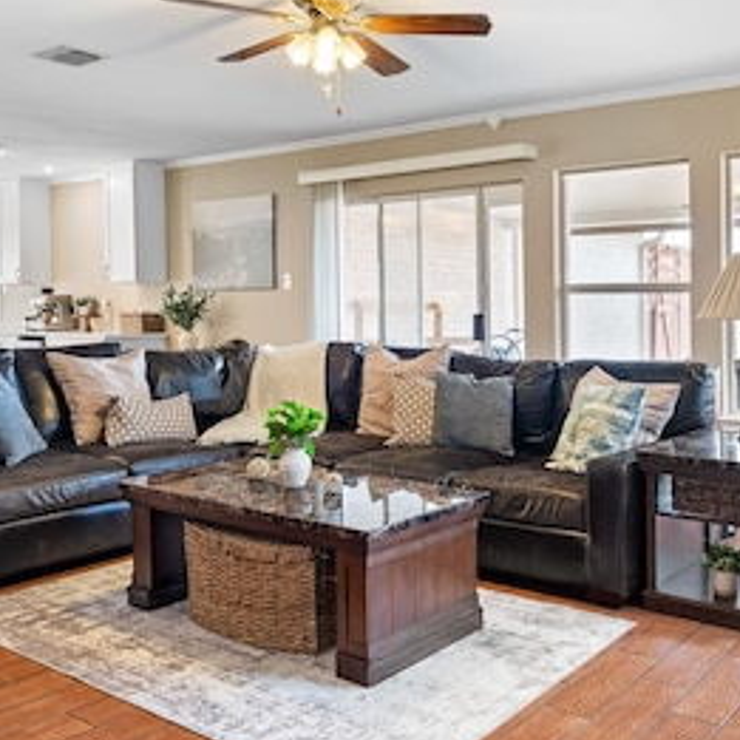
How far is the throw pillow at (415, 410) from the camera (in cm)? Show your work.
Edge pixels: (414, 375), (411, 445)
Actual size ≈ 37.1 cm
Apparent size = √((414 − 411)² + (445 − 375)²) = 70 px
Focal length ≈ 900 px
Depth = focal length × actual size / apparent size = 900 × 37.1 / 70 = 477.0 cm
